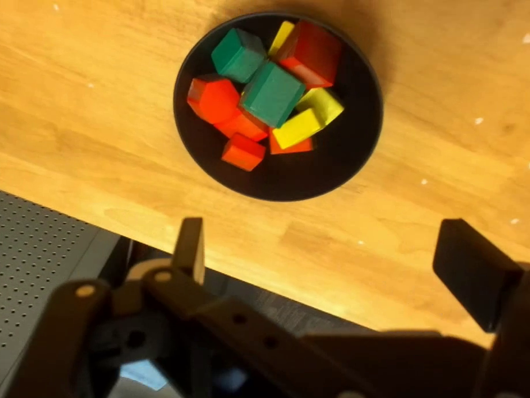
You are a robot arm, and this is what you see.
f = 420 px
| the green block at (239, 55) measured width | 3.5 centimeters. |
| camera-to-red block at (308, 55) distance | 32.1 centimeters. |
